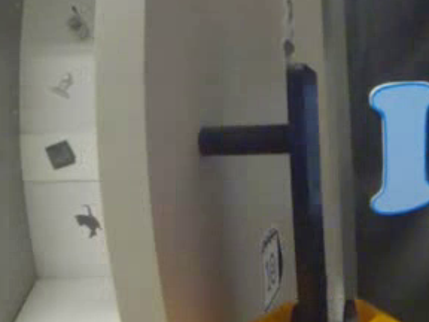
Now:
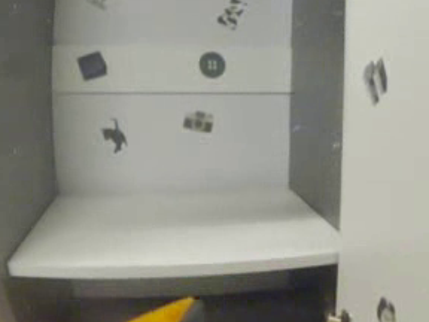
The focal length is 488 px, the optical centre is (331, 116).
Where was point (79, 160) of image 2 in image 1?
[56, 246]
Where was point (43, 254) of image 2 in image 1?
out of view
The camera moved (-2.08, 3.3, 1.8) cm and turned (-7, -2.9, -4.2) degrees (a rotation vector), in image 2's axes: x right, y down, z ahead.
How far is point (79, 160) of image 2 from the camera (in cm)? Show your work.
Match in image 1: (56, 246)
Lens distortion: too large to triangulate
Estimated depth ≈ 63.6 cm
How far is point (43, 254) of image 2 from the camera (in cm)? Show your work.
Match in image 1: out of view, so can't triangulate
Estimated depth ≈ 40.5 cm
